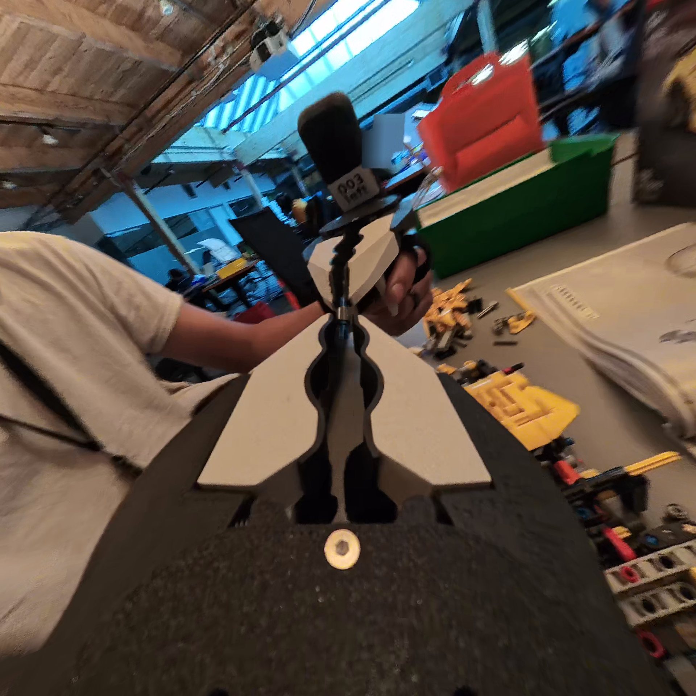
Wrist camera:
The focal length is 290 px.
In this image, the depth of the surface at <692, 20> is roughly 29.4cm.
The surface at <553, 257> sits 42.0cm from the camera.
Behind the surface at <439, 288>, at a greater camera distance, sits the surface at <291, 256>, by 80.5cm.
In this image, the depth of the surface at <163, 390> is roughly 41.2cm.
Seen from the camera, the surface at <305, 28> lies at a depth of 388.7cm.
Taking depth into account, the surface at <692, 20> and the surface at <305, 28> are 540.2cm apart.
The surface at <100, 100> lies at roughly 391.0cm from the camera.
